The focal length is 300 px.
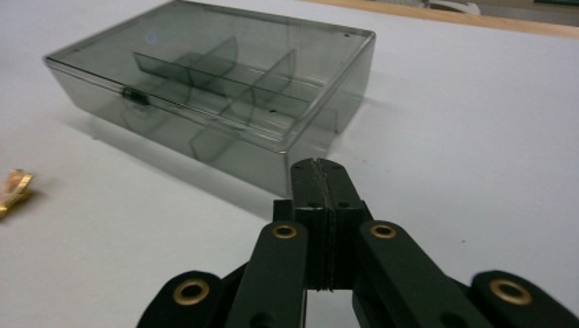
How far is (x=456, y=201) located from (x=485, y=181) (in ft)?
0.08

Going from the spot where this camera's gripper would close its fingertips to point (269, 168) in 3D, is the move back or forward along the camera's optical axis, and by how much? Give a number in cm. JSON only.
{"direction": "forward", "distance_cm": 3.6}

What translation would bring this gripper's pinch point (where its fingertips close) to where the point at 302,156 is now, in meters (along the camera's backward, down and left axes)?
(-0.036, -0.010, 0.002)

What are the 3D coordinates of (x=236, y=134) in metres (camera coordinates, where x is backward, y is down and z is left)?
(-0.143, -0.014, 0.025)

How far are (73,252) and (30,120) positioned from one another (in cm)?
14.7

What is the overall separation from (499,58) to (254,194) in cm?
24.8

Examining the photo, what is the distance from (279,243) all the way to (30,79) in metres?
0.34

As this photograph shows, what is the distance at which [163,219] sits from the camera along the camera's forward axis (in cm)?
15.9

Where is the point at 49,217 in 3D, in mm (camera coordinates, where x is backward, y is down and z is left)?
(-163, 30, 133)

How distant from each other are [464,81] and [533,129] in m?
0.06

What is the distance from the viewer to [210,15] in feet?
0.80

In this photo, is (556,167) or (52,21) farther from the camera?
(52,21)

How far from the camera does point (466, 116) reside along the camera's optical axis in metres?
0.20

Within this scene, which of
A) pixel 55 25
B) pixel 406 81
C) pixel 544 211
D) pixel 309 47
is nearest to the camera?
pixel 544 211

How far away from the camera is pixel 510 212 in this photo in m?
0.15

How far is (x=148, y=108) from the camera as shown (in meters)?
0.16

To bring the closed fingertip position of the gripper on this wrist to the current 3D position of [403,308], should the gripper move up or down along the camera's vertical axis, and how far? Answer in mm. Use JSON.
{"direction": "down", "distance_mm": 18}

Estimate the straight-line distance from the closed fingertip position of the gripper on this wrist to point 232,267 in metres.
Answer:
0.06

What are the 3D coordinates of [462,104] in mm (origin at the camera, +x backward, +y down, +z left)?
(-215, -43, -126)

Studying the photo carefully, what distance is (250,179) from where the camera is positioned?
0.17 metres

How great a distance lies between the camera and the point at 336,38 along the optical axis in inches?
7.98

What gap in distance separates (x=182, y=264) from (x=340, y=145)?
11.5 centimetres

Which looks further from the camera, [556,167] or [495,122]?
[495,122]

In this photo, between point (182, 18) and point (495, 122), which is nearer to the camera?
point (495, 122)

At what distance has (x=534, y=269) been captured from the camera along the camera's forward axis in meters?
0.13

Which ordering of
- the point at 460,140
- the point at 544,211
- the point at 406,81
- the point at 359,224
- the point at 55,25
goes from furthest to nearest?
the point at 55,25 > the point at 406,81 > the point at 460,140 > the point at 544,211 > the point at 359,224

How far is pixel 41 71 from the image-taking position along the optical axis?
0.945 feet
